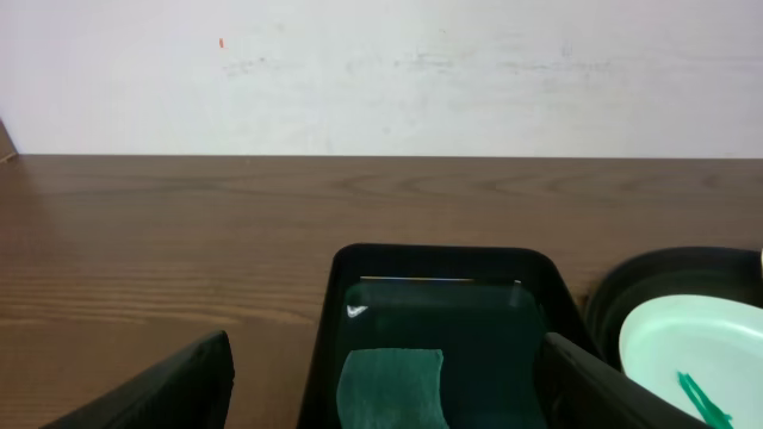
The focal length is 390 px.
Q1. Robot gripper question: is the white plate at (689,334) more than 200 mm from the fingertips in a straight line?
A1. Yes.

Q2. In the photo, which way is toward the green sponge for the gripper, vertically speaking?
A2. Down.

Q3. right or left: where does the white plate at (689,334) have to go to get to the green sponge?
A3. Left.

